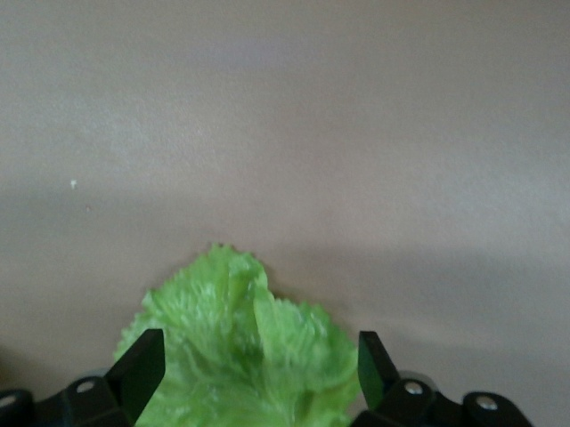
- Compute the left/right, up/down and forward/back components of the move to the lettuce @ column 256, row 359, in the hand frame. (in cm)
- Left 0 centimeters, down 1 centimeter and forward 0 centimeters
